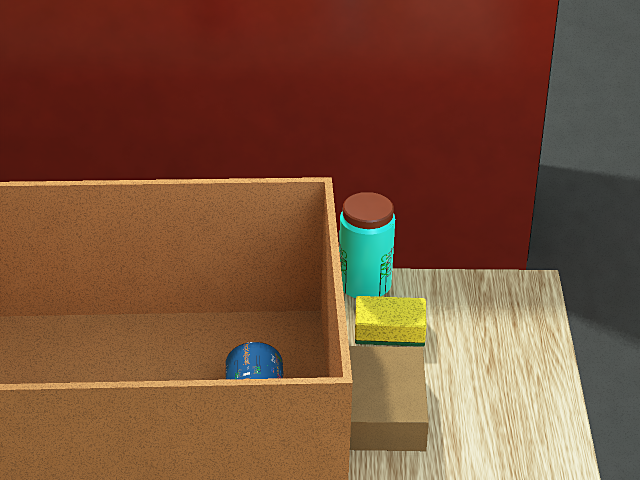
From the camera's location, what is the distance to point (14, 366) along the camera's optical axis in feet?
7.160

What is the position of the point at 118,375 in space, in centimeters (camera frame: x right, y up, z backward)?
(-26.4, -17.7, -217.2)

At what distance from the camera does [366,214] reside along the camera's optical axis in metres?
2.239

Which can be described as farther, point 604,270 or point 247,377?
point 604,270

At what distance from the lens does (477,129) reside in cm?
259.7

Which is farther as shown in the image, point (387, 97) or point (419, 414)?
point (387, 97)

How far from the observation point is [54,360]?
86.36 inches

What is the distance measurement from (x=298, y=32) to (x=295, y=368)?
566 mm

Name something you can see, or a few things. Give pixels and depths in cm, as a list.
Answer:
- box [388, 399]: 207.7 cm

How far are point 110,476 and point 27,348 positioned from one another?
35.6cm

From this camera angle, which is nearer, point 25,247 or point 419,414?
point 419,414

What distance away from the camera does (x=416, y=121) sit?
8.486 feet

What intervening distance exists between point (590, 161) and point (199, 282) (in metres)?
1.701

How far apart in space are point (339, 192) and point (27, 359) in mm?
673

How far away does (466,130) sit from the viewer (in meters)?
2.598

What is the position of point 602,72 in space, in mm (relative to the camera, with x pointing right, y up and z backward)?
(690, 409, -4053)

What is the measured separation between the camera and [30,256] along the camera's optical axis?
7.234ft

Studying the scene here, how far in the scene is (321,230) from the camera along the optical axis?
7.232 ft
